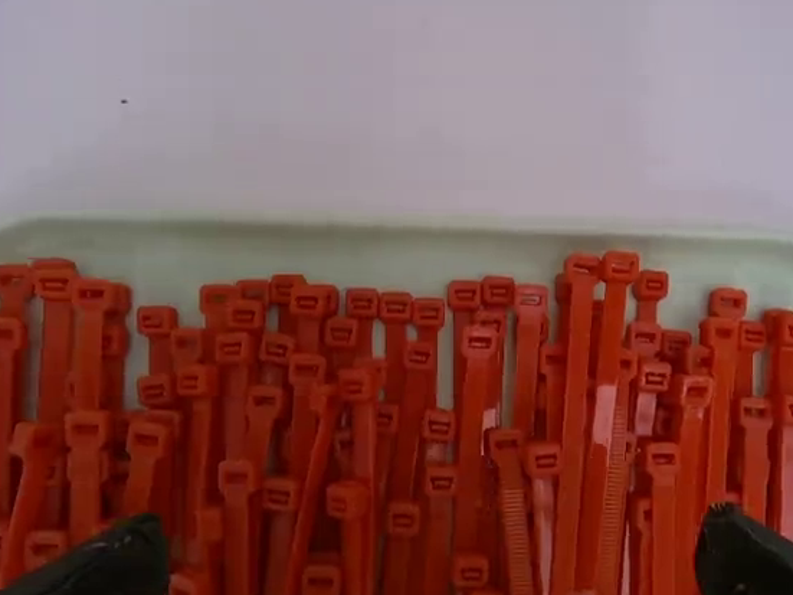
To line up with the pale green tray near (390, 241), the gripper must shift left.
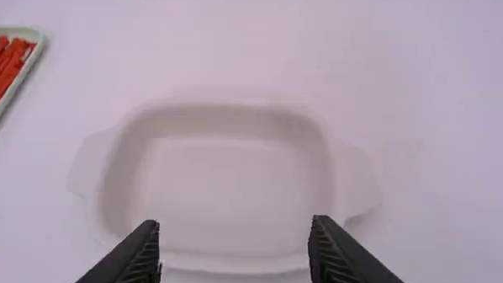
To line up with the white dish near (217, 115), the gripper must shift left.
